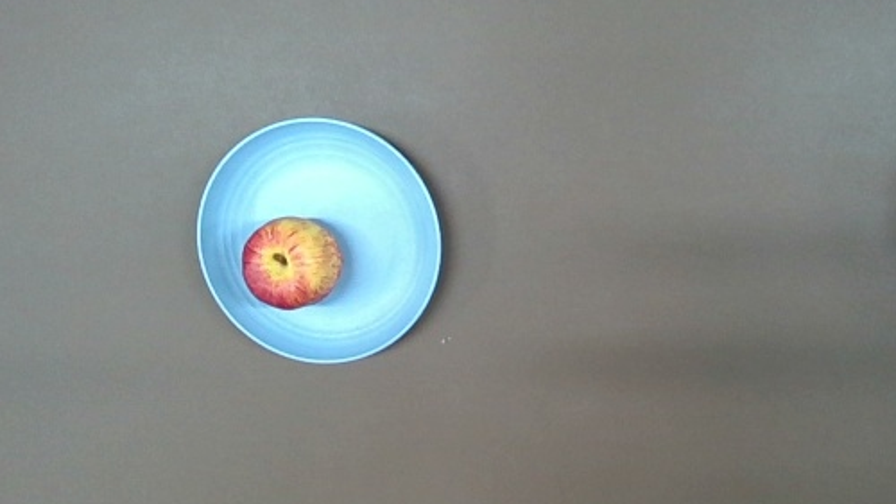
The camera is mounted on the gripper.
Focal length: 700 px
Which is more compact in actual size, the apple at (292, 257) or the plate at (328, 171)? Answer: The apple.
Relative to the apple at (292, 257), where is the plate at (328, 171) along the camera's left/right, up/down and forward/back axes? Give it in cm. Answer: 1.6 cm right, then 7.4 cm up, then 4.3 cm forward.
